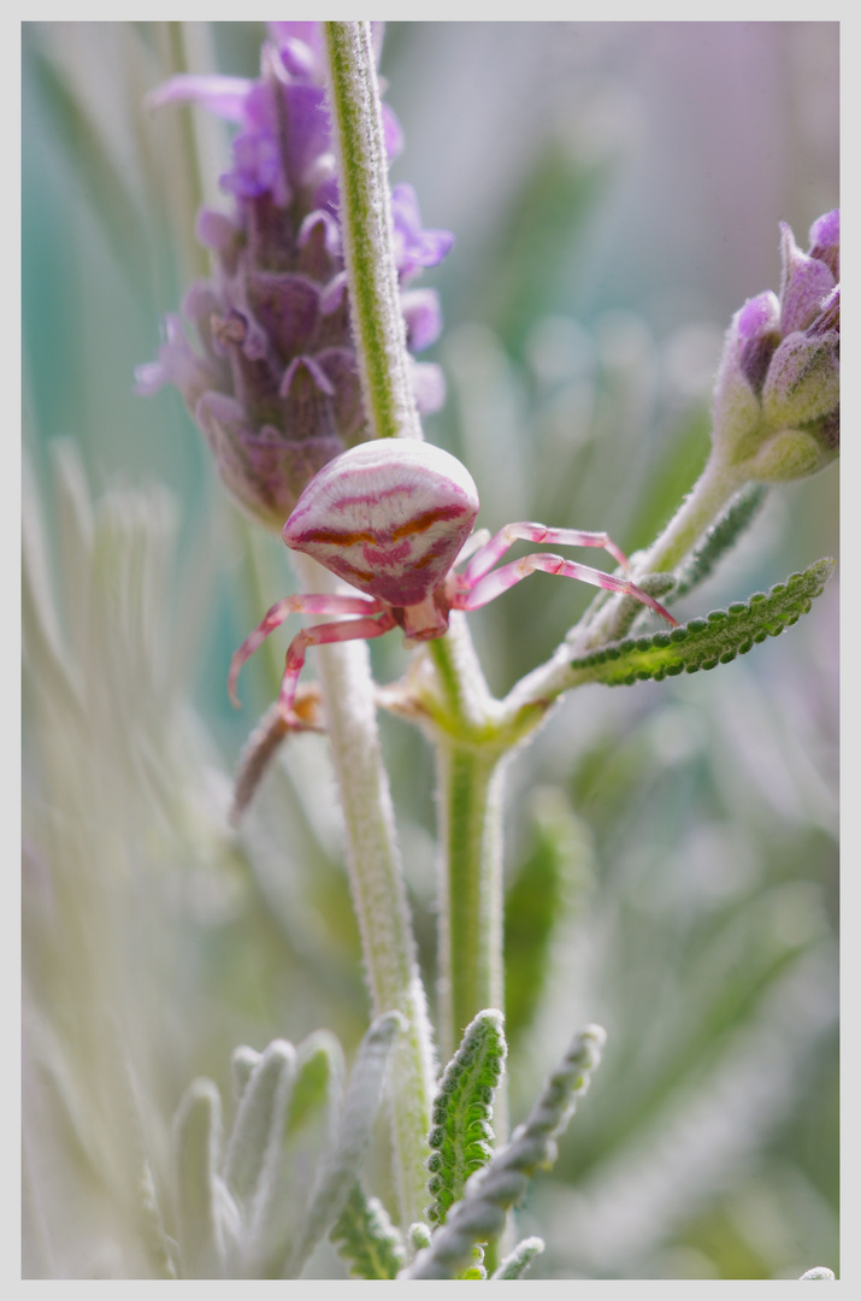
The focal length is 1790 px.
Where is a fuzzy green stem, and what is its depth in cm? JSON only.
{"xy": [376, 896], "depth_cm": 6.7}
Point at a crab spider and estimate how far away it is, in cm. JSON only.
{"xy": [407, 552], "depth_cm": 6.3}
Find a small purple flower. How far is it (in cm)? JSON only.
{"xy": [285, 283], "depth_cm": 6.6}
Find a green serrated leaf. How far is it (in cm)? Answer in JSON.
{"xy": [705, 634], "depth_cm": 5.9}
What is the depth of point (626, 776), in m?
0.098
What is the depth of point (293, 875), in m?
0.099
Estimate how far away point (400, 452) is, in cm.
6.0
